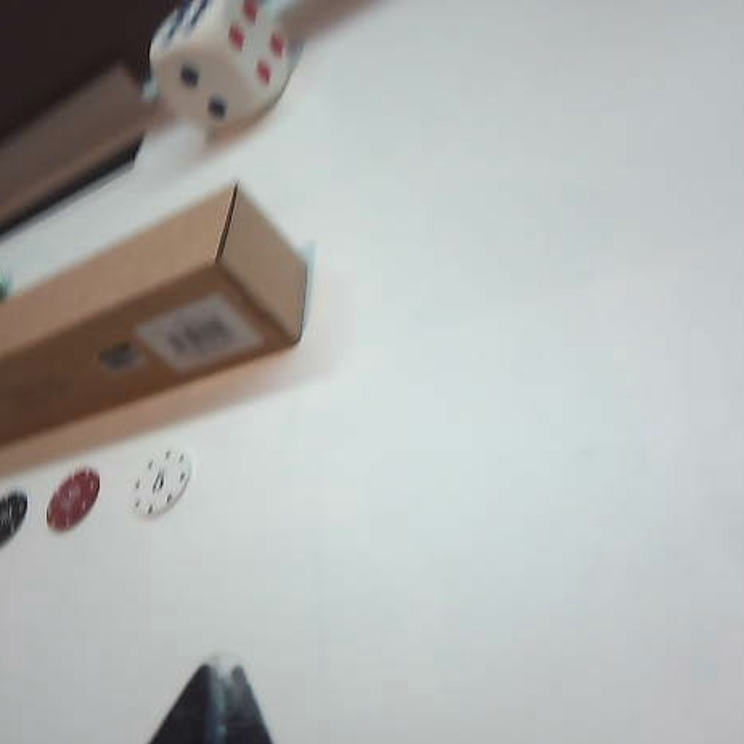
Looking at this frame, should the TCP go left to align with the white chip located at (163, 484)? Yep.
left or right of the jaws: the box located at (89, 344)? Left.
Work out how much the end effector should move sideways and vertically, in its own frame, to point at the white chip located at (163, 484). 6.0 centimetres left / 15.7 centimetres down.
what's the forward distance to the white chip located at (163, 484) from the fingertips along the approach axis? 22.7 centimetres.
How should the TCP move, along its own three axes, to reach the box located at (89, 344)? 10.7 centimetres left / 11.0 centimetres down / 28.9 centimetres forward.
